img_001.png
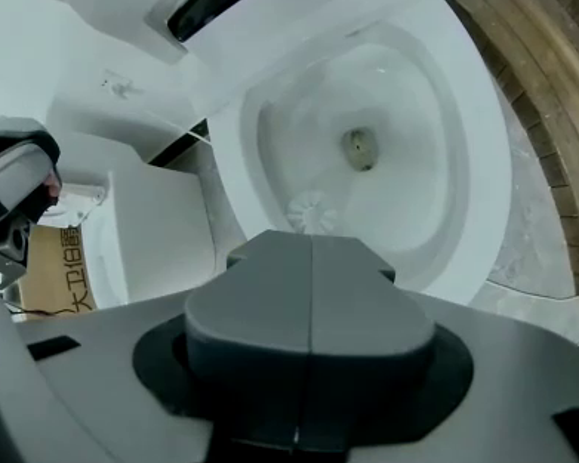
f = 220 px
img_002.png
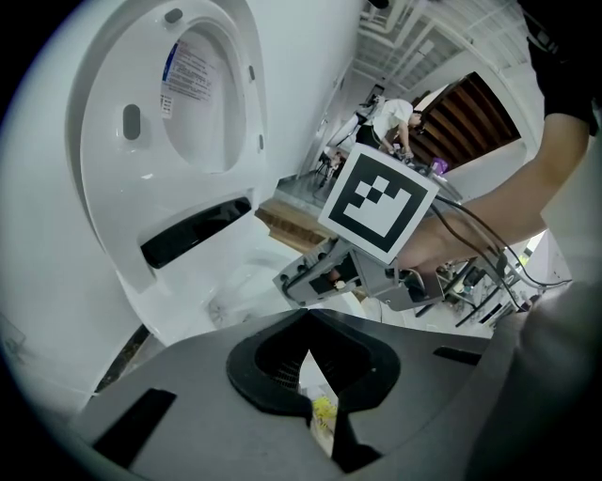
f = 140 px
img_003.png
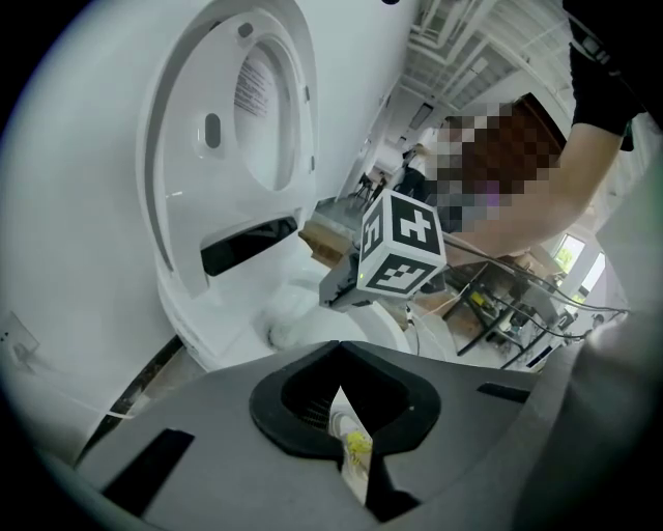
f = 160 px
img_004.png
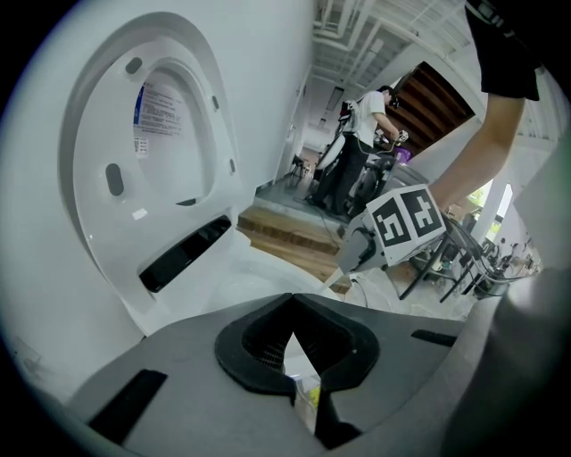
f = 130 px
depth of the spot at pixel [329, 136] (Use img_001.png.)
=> Its depth is about 44.1 cm.
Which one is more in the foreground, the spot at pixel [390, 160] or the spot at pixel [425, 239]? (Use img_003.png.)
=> The spot at pixel [425, 239], it seems.
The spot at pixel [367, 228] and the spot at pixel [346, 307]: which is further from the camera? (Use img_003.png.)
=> Probably the spot at pixel [346, 307].
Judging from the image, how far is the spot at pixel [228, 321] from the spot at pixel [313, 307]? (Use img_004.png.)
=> That's roughly 5.4 cm.
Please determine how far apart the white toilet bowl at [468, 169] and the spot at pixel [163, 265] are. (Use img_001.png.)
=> My estimate is 77.1 cm.
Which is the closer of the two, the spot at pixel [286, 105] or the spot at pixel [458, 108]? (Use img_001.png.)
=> The spot at pixel [458, 108] is in front.
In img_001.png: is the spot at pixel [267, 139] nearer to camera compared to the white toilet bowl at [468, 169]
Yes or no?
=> No.
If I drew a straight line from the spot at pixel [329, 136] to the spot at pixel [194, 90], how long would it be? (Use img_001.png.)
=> Straight line: 28.2 cm.
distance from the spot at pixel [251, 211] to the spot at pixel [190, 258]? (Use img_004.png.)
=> 106.9 cm or so.
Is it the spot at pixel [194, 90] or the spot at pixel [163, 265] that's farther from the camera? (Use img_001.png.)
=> That's the spot at pixel [163, 265].
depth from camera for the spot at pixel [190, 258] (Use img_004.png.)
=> Somewhere near 24.3 cm.
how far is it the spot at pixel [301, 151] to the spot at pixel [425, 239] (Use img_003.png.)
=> roughly 34.7 cm
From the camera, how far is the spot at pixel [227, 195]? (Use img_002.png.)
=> Somewhere near 30.0 cm.
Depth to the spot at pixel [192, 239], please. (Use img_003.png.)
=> Looks like 13.9 cm.
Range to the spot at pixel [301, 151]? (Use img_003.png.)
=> It's about 31.5 cm away.
